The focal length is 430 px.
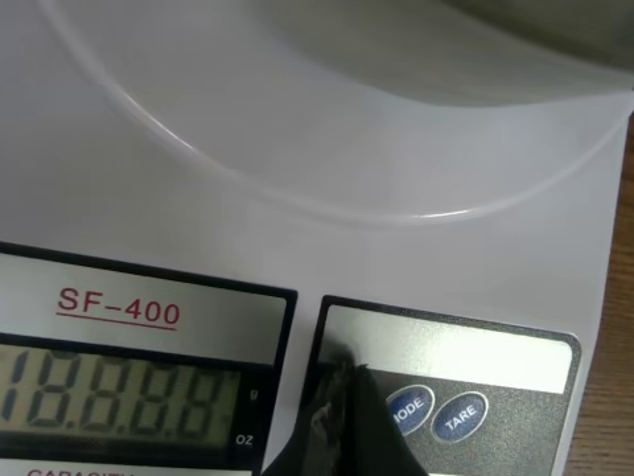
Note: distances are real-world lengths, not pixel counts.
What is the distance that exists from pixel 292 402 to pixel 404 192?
0.054 metres

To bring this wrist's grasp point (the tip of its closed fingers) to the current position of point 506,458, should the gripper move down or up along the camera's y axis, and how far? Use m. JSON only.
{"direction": "down", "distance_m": 0.022}

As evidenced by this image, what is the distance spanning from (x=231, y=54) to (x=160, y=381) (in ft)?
0.229

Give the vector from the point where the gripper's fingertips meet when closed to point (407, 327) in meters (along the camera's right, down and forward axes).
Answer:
(0.013, -0.013, 0.003)

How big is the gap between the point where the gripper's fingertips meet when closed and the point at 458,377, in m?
0.027

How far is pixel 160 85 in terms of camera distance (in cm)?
8.9

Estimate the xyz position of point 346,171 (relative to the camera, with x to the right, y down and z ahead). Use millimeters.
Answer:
(7, -15, 94)

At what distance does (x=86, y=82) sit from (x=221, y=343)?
0.191ft

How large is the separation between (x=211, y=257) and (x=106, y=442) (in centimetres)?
4.4

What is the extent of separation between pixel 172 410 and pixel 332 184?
59mm

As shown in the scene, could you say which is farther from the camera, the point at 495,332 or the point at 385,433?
the point at 495,332

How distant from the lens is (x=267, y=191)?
0.301ft

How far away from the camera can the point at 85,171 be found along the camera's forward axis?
0.088 m

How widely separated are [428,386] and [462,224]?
0.039 meters

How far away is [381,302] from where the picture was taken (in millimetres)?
96

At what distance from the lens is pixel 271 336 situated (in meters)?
0.095

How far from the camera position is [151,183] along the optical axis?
89mm

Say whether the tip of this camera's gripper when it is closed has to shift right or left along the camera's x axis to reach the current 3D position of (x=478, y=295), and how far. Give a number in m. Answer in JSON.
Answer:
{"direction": "right", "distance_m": 0.031}

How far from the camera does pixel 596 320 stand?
0.105m

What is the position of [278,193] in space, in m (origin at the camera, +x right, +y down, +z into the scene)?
(-0.008, -0.009, 0.092)

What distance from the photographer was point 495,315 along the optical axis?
10.0cm

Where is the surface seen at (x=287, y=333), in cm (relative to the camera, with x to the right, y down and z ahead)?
(-0.6, 2.1, 9.5)

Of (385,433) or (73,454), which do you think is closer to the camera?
(385,433)

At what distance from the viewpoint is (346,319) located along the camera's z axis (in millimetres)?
96
